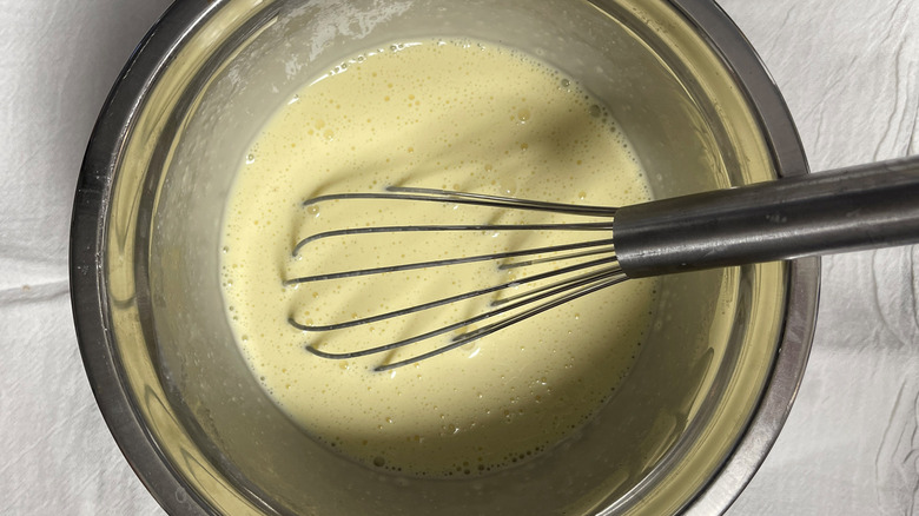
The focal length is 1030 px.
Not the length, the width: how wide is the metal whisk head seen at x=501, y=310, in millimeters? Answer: 54
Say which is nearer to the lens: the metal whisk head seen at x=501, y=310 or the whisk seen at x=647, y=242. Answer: whisk
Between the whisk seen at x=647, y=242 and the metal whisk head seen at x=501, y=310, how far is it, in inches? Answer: 3.0
